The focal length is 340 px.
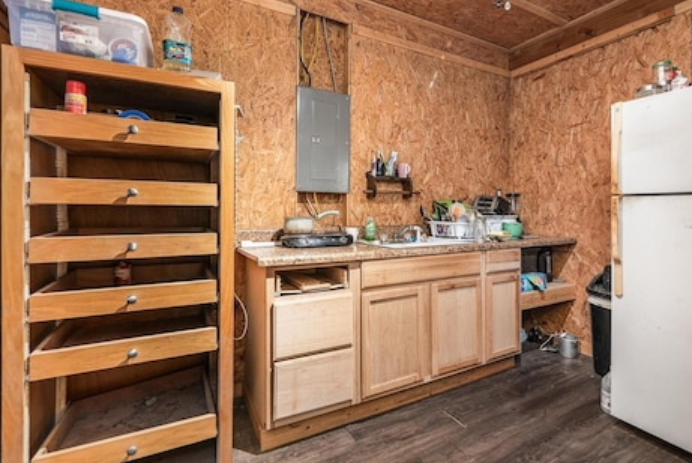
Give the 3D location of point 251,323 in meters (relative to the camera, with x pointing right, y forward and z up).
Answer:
(-0.49, 2.00, -0.49)

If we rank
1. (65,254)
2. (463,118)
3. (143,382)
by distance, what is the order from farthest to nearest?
1. (463,118)
2. (143,382)
3. (65,254)

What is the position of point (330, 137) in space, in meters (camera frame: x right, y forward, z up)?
(-0.09, 2.44, 0.69)

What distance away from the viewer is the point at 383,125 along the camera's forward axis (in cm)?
264

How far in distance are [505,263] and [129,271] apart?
7.33 ft

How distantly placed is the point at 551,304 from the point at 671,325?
124cm

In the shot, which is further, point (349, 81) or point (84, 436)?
point (349, 81)

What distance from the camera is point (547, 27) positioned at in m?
2.63

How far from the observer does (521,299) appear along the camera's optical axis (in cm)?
246

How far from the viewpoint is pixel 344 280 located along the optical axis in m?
1.88

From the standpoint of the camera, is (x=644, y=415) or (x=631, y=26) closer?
(x=644, y=415)

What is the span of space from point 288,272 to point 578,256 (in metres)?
2.33

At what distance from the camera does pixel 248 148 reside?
2248 mm

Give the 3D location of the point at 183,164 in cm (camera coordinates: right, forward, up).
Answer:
(-90, 204, 40)

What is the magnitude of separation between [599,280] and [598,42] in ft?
6.07

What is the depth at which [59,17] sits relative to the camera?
1.31 meters

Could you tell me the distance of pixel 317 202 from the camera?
2517 mm

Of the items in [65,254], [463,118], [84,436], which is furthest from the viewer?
[463,118]

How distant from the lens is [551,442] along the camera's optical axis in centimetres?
170

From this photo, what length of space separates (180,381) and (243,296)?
524 mm

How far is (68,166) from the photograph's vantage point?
1.86 metres

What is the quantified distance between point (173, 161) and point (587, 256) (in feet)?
9.91
